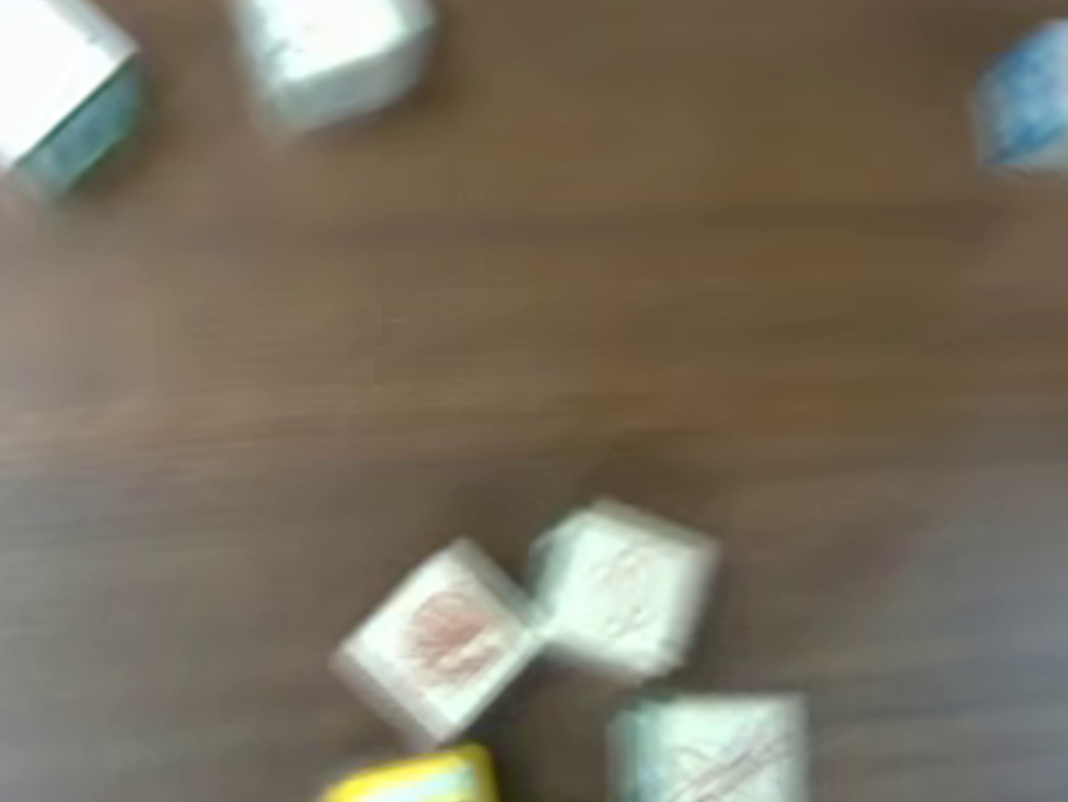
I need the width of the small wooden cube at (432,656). 3.1 centimetres
